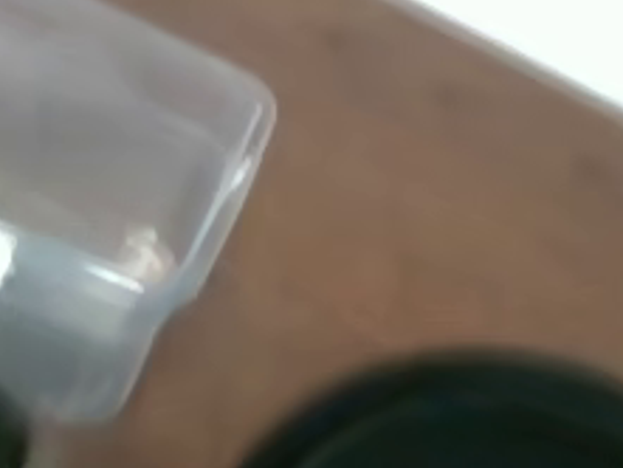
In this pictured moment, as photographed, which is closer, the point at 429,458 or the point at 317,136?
the point at 429,458

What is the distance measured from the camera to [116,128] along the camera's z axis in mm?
492

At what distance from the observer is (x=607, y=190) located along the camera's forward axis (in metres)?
0.62

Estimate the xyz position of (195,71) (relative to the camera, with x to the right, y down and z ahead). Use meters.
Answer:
(-0.063, -0.091, 0.548)

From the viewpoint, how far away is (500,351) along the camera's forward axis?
472 mm

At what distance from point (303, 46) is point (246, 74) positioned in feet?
0.21

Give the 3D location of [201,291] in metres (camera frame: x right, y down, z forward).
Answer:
(-0.049, 0.028, 0.433)

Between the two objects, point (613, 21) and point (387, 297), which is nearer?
point (387, 297)

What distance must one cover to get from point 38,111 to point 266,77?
5.64 inches

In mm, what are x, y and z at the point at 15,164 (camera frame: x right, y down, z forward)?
(-134, -30, 448)

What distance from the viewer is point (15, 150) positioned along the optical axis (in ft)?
1.49

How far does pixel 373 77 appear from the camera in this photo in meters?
0.61

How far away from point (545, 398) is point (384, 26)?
31.9cm

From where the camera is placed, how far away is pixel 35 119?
0.47m

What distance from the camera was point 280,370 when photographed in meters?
0.42

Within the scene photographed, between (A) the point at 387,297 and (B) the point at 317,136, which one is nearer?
(A) the point at 387,297

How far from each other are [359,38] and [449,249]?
0.19 metres

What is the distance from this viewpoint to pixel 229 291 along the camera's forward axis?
1.440 feet

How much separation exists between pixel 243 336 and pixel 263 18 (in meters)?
0.26

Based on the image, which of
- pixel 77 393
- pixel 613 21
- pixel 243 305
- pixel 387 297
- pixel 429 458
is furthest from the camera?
pixel 613 21

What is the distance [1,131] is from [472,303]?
249mm

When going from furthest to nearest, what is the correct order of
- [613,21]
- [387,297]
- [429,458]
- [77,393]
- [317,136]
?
1. [613,21]
2. [317,136]
3. [387,297]
4. [429,458]
5. [77,393]

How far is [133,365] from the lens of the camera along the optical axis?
0.34 m
